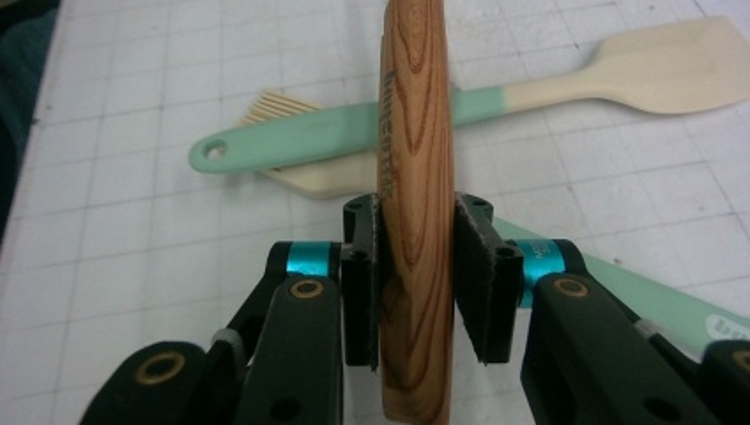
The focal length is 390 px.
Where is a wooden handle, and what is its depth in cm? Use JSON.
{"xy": [414, 153], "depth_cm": 8.6}
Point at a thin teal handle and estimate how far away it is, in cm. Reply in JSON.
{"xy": [696, 323], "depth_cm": 10.3}
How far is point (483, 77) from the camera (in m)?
0.148
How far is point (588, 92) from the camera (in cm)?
13.5
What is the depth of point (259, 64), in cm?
15.6
